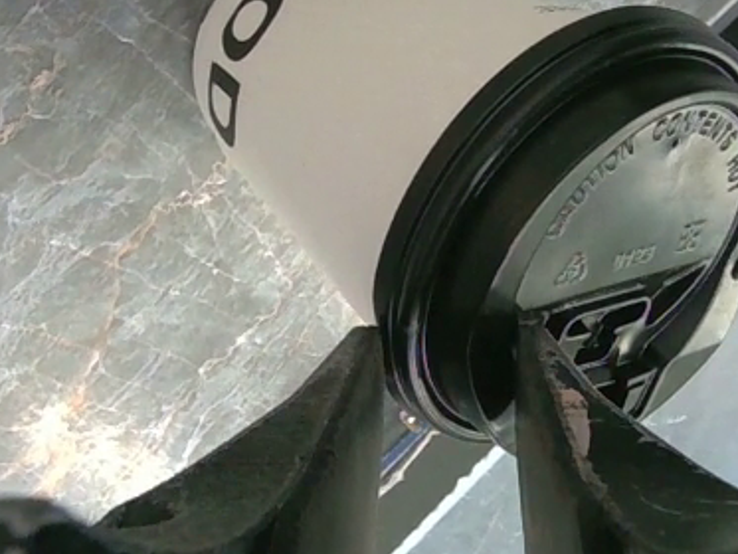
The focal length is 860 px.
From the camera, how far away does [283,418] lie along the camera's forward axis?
103 millimetres

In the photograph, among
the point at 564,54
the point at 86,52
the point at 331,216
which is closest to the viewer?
the point at 564,54

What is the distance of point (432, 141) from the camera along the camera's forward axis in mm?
134

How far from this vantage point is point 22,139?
0.202 metres

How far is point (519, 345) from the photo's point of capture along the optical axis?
0.431ft

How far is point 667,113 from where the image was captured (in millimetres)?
129

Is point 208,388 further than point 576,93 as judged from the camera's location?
Yes

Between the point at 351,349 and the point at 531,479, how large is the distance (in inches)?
1.33

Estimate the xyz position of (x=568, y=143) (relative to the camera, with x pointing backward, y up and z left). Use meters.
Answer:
(-0.125, 0.020, -0.030)

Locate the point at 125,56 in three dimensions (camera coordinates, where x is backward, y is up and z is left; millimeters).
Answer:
(-206, 52, 57)

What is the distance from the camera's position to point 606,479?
80 mm

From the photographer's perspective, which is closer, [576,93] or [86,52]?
[576,93]

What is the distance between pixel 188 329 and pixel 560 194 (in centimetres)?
15.7

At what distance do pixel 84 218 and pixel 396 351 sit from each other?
11.4 cm

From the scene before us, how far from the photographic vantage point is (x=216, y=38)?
0.666 ft

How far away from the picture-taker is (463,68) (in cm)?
13.8

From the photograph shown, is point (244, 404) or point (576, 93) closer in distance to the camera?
point (576, 93)

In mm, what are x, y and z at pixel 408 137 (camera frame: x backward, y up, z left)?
(-139, 23, -7)

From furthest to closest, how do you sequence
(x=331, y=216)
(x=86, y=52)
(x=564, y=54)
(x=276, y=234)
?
(x=276, y=234) > (x=86, y=52) > (x=331, y=216) > (x=564, y=54)

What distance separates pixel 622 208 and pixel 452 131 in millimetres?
32

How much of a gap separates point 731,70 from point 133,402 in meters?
0.191

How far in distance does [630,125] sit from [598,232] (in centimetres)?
2.0

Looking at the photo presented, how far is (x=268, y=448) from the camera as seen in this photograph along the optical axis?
0.093 meters
